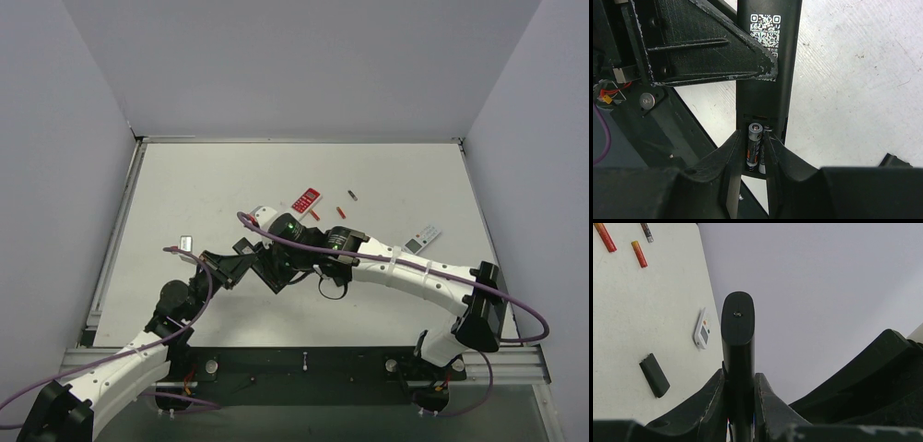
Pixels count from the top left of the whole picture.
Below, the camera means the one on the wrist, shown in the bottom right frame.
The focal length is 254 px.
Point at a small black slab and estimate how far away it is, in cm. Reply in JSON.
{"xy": [655, 375], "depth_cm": 38.2}
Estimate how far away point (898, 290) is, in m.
0.783
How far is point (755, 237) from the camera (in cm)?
87.8
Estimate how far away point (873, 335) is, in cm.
79.0
